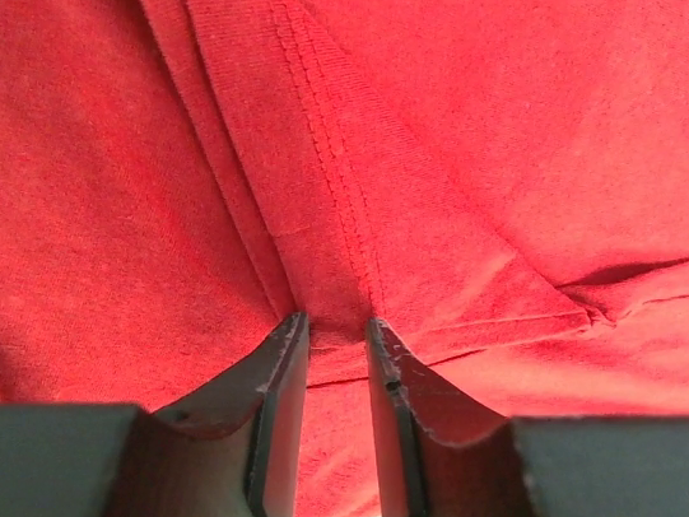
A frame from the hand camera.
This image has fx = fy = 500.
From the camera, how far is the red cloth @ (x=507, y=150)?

14.9 cm

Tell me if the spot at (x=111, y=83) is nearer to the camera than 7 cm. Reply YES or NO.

NO

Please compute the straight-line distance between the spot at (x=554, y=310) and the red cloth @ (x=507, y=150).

6.3 cm

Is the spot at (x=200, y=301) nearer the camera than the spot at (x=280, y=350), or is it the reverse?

The spot at (x=280, y=350)

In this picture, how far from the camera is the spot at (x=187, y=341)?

15.0 cm

